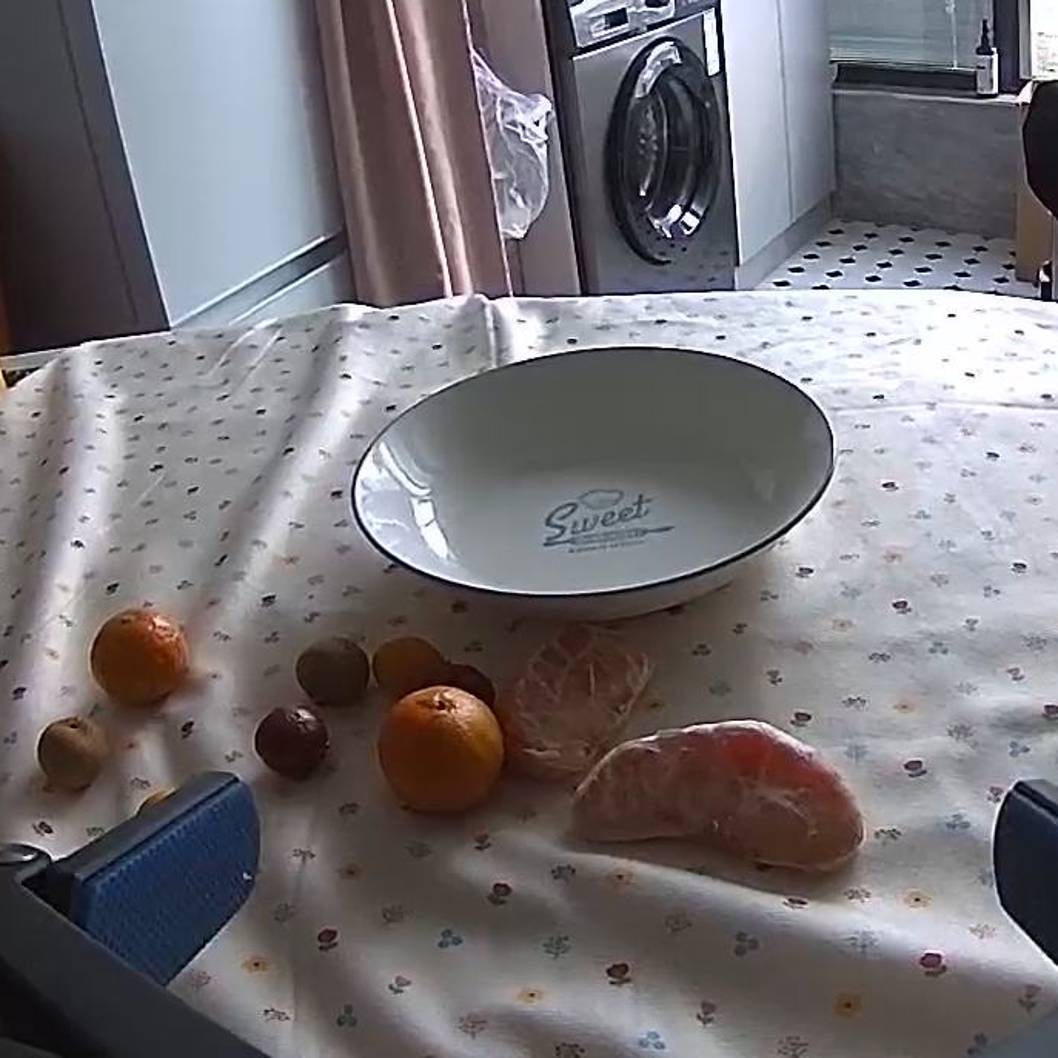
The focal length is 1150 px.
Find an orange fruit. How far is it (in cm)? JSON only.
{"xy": [438, 747], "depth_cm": 34.1}
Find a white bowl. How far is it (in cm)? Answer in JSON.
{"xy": [592, 484], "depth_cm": 50.6}
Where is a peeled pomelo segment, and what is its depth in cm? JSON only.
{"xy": [746, 789], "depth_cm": 33.2}
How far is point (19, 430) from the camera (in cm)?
63.1
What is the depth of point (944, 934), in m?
0.290
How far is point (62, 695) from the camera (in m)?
0.416
